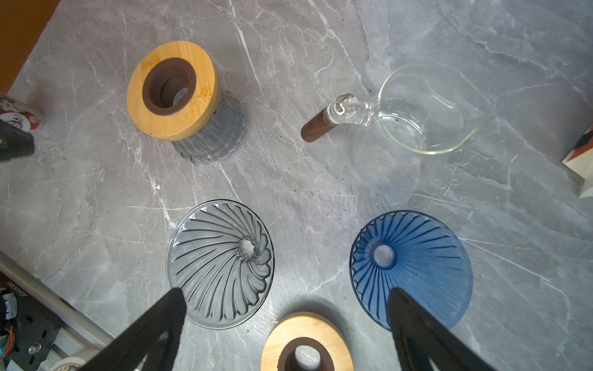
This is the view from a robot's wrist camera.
Lining up the fingers on the wood handle at column 316, row 128 means moving them 3.1 cm right and 3.4 cm up.
